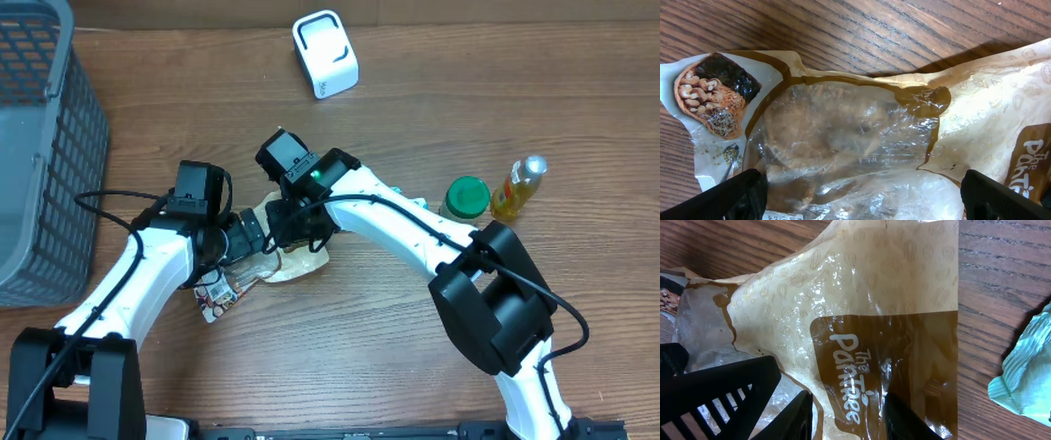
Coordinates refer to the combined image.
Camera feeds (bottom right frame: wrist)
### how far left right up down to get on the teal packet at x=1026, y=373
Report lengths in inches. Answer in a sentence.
The horizontal and vertical correction to target the teal packet at x=1026, y=373 is 3.3 inches right and 0.5 inches up.

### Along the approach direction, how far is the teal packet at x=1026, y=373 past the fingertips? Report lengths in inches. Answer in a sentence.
To be level with the teal packet at x=1026, y=373, the gripper must still advance 0.2 inches.

